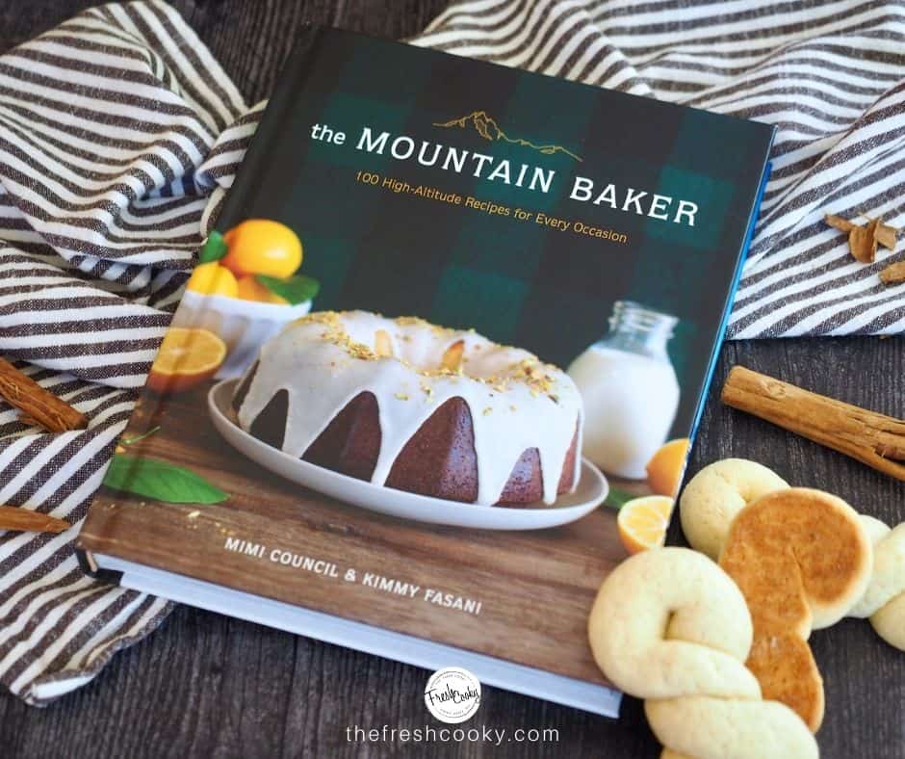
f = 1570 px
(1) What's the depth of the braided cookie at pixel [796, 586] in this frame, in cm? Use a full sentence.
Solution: The braided cookie at pixel [796, 586] sits 56.4 cm from the camera.
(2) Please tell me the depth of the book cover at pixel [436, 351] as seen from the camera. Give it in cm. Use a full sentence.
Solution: From where the picture was taken, the book cover at pixel [436, 351] is about 62.2 cm away.
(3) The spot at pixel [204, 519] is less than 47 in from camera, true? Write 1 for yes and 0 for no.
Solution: 1
